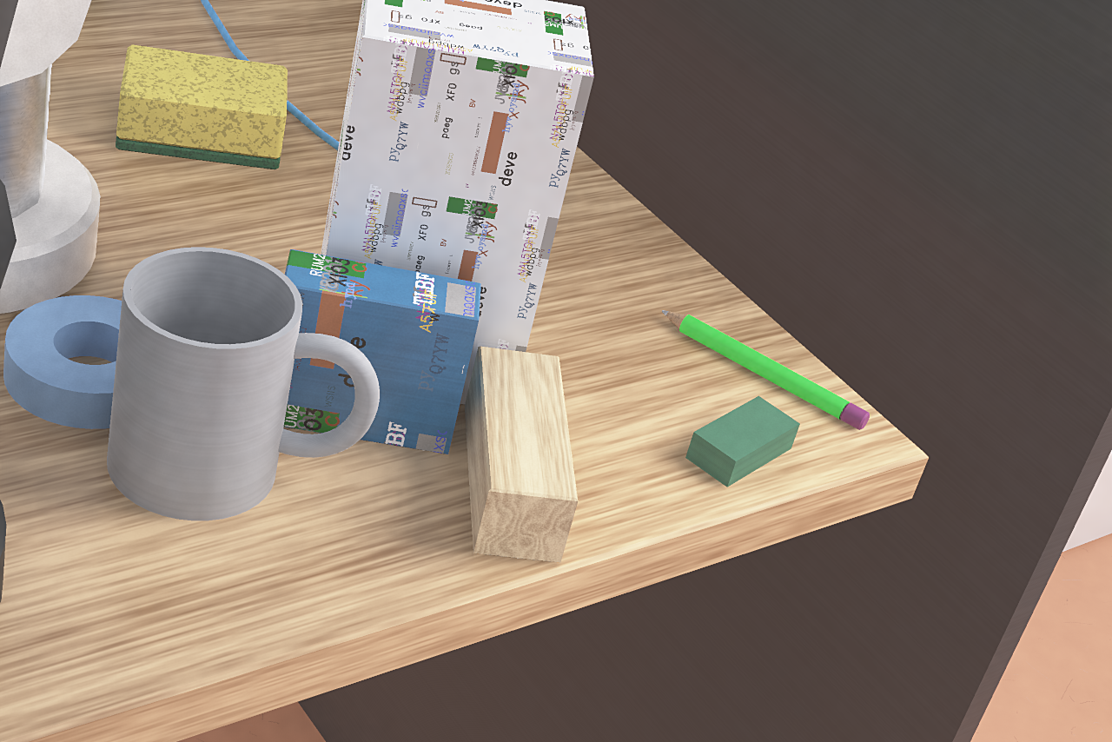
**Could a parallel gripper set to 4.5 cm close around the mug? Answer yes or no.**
no

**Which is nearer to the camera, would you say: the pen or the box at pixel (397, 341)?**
box

